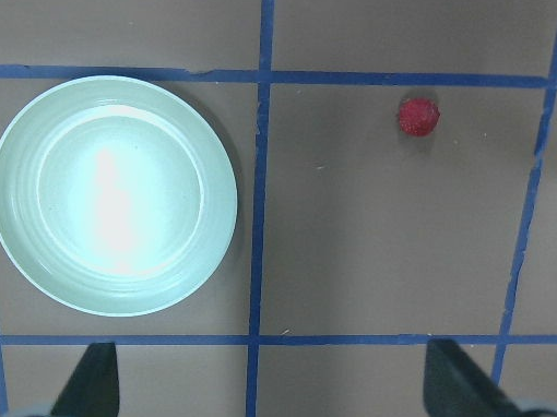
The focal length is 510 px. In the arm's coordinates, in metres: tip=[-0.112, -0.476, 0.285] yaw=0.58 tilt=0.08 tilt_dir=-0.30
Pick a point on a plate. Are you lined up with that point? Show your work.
Plate: at (114, 191)
Where the gripper would land: (237, 185)
Offset right in the picture ≈ -0.102 m
Offset up in the picture ≈ -0.001 m
Picture right, in the arm's axes = (cos(yaw), sin(yaw)) = (cos(0.58), sin(0.58)) = (0.836, 0.548)
Picture up, in the arm's axes = (-sin(yaw), cos(yaw)) = (-0.548, 0.836)
Move = offset right · picture right + offset up · picture up = -0.102 · (0.836, 0.548) + (-0.001) · (-0.548, 0.836) = (-0.085, -0.057) m
Target = tip + move = (-0.112, -0.476) + (-0.085, -0.057) = (-0.197, -0.533) m
Length of the move = √((-0.085)² + (-0.057)²) = 0.102 m
Lined up (within 0.02 m)? 0.102 ≥ 0.02, so no
